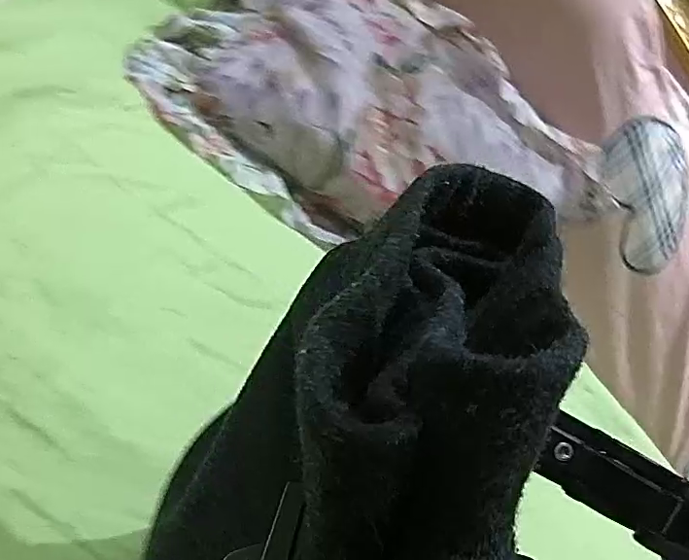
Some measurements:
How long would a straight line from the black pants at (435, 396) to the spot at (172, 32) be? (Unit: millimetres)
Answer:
483 mm
